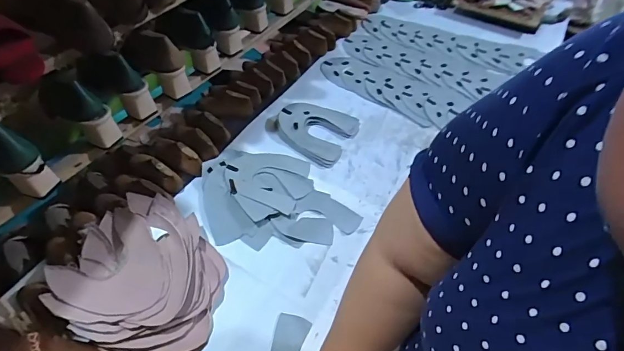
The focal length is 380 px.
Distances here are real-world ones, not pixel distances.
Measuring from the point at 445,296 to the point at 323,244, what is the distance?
0.410 m

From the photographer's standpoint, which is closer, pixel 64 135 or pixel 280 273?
pixel 280 273

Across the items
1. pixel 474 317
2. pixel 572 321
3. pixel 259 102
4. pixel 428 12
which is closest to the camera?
pixel 572 321

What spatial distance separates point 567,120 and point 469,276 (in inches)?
4.95

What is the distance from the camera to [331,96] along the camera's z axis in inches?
38.43

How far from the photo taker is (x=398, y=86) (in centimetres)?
101.6

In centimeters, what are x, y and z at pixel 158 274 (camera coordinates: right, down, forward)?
(-24.2, 15.6, 59.8)

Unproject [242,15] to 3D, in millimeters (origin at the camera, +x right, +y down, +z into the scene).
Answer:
(-171, -392, 935)

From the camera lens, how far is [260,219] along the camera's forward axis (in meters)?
0.728

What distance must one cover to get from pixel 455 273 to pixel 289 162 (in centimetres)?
55.1

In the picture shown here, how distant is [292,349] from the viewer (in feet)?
1.968

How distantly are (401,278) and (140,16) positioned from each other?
0.575m

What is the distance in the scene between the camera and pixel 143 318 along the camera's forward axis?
571 mm

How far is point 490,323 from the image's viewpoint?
260mm

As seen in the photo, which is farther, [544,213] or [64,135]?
[64,135]

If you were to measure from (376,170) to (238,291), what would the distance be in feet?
1.262

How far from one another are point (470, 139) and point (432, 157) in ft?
0.197

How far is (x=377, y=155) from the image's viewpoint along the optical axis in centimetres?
86.6

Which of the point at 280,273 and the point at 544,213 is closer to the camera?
the point at 544,213

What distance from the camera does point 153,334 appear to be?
574mm

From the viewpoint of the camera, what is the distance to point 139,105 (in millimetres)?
729

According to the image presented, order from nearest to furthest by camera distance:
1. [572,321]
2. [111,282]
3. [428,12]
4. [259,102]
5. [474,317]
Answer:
1. [572,321]
2. [474,317]
3. [111,282]
4. [259,102]
5. [428,12]

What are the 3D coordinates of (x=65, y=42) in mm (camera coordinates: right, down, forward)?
(-363, -196, 553)
